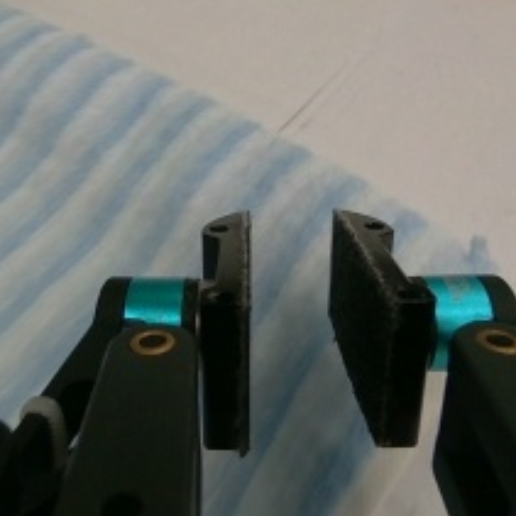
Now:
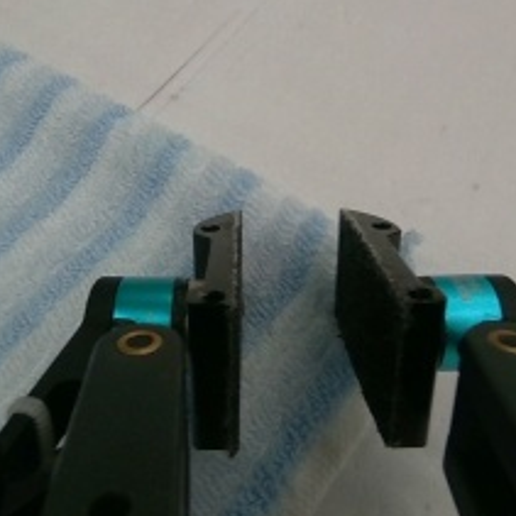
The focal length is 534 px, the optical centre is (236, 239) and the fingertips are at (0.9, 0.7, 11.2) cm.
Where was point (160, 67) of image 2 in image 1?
[291, 100]
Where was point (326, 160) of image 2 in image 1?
[429, 179]
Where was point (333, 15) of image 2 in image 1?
[427, 67]
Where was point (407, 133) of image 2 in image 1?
[492, 161]
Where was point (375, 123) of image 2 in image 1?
[466, 152]
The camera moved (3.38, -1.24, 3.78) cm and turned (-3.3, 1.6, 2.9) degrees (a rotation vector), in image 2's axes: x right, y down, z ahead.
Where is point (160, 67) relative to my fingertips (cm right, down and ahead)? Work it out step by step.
Match in image 1: (291, 100)
Lens distortion: small
Without the rotation = (291, 100) rotated by (3.3, -1.6, -2.9) degrees = (269, 65)
Parallax in x = 269 - 160 = 109 px
Pixels from centre = 269 - 236 = 33 px
Depth = (focal length * move right - pixels from centre * move ahead) / parallax = (534 * 3.38 - 33 * 3.78) / 109 = (1804.92 - 124.74) / 109 = 1680.18 / 109 = 15.4 cm
Right of the camera = (x - centre x) * depth / focal length = (160 - 236) * 15.4 / 534 = -2.2 cm
Down from the camera = (y - centre y) * depth / focal length = (67 - 239) * 15.4 / 534 = -5.0 cm
From the fingertips = (right, down, depth) - fingertips = (-2.2, -5.0, 15.4) - (0.9, 0.7, 11.2) = (-3.1, -5.7, 4.2) cm
Would the fingertips close on that exact spot? no
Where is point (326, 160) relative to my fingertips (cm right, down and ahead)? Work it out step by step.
Match in image 1: (429, 179)
Lens distortion: small
Without the rotation = (429, 179) rotated by (3.3, -1.6, -2.9) degrees = (410, 139)
Parallax in x = 410 - 326 = 84 px
Pixels from centre = 410 - 236 = 174 px
Depth = (focal length * move right - pixels from centre * move ahead) / parallax = (534 * 3.38 - 174 * 3.78) / 84 = (1804.92 - 657.72) / 84 = 1147.2 / 84 = 13.7 cm
Right of the camera = (x - centre x) * depth / focal length = (326 - 236) * 13.7 / 534 = 2.3 cm
Down from the camera = (y - centre y) * depth / focal length = (160 - 239) * 13.7 / 534 = -2.0 cm
From the fingertips = (right, down, depth) - fingertips = (2.3, -2.0, 13.7) - (0.9, 0.7, 11.2) = (1.4, -2.7, 2.5) cm
Would the fingertips close on that exact spot? no
